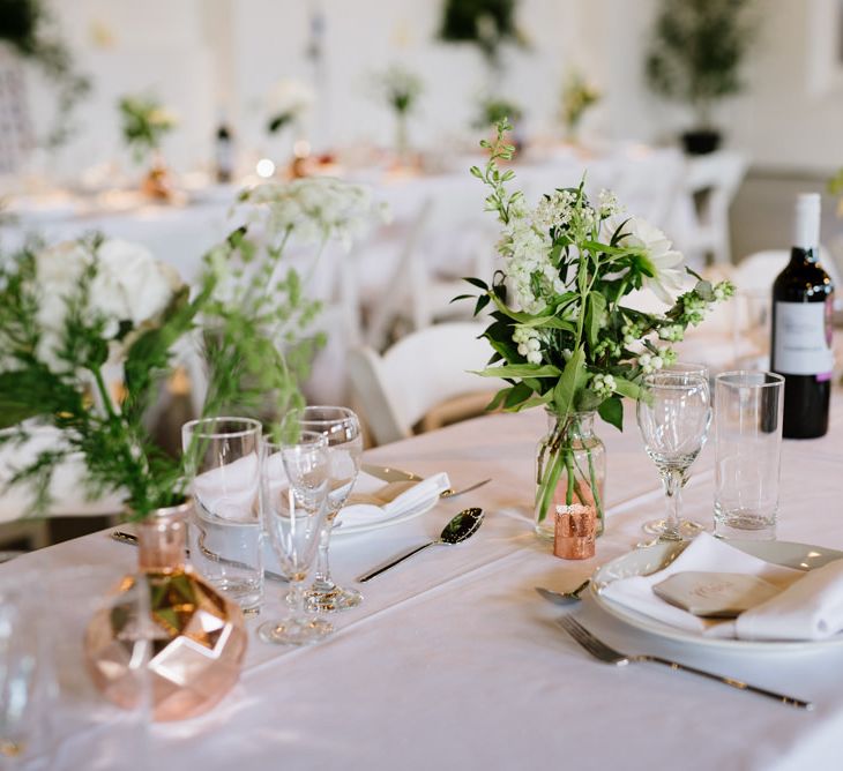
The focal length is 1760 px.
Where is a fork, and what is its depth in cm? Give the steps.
Location: (656, 659)
Edges: (557, 622), (813, 708)
Apparent span = √((813 - 557)² + (708 - 622)²) = 270 px
Physical span ≈ 21.2 cm
Distance = focal length · physical span / apparent span = 1760 · 21.2 / 270 = 138.2 cm
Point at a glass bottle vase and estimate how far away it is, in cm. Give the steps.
Location: (170, 629)
Edges: (165, 509), (168, 719)
Apparent span = √((168 - 165)² + (719 - 509)²) = 210 px
Physical span ≈ 15.5 cm
Distance = focal length · physical span / apparent span = 1760 · 15.5 / 210 = 129.9 cm
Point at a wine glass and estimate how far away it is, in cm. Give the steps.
Location: (295, 526)
Edges: (292, 644), (301, 432)
Apparent span = √((301 - 292)² + (644 - 432)²) = 212 px
Physical span ≈ 17.1 cm
Distance = focal length · physical span / apparent span = 1760 · 17.1 / 212 = 142.0 cm
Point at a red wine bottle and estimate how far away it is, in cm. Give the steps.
Location: (803, 327)
Edges: (803, 438), (805, 193)
Apparent span = √((805 - 803)² + (438 - 193)²) = 245 px
Physical span ≈ 26.5 cm
Distance = focal length · physical span / apparent span = 1760 · 26.5 / 245 = 190.4 cm
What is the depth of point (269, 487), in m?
1.401
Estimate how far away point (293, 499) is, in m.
1.410
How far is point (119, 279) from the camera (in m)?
1.283
